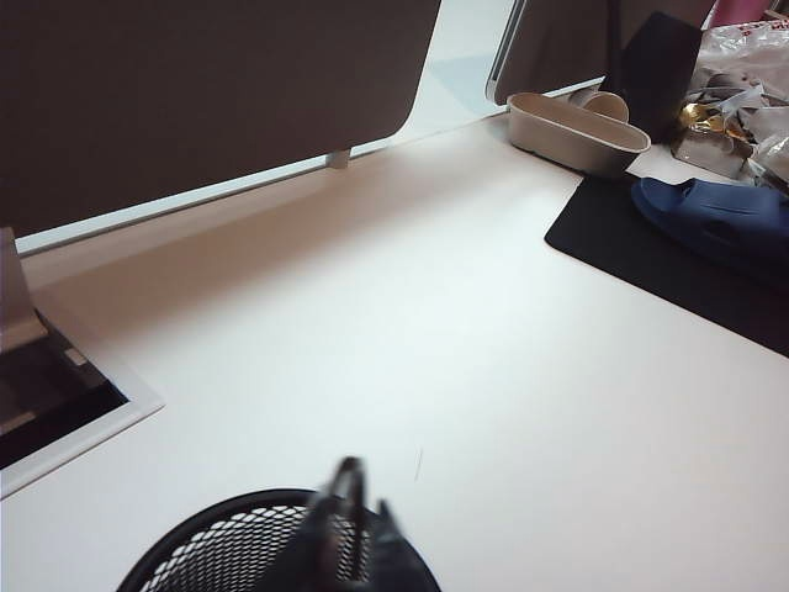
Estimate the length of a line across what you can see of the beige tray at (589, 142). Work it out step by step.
True size ≈ 16.4 cm
Edge pixels: (509, 114), (634, 158)
Size in the image = √((634 − 509)² + (158 − 114)²) = 133 px
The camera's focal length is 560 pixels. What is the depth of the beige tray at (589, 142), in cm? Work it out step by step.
Depth = focal length × true size ÷ size in the image = 560 × 16.4 ÷ 133 = 69.1 cm
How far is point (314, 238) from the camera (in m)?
0.463
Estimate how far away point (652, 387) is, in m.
0.418
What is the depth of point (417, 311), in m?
0.421
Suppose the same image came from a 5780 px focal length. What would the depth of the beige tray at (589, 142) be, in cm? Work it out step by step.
Depth = focal length × true size ÷ size in the image = 5780 × 16.4 ÷ 133 = 712.7 cm
